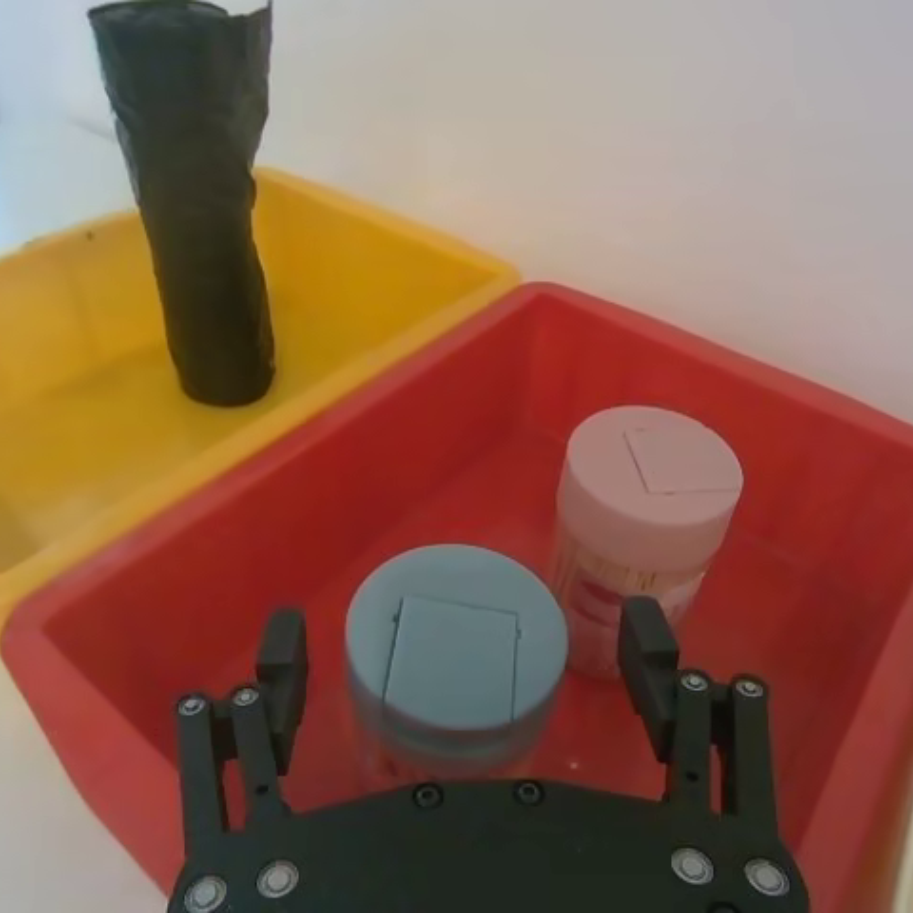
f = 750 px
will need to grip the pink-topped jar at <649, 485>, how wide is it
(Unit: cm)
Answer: It's about 4.2 centimeters across.
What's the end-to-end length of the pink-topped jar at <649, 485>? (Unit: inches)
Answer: I'd say 3.5 inches.
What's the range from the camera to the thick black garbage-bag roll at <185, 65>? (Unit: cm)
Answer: Close to 23.6 centimeters.
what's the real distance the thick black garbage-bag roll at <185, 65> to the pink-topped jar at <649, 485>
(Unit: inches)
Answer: I get 7.6 inches.
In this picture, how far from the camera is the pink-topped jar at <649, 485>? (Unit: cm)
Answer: It's 20.2 centimeters away.
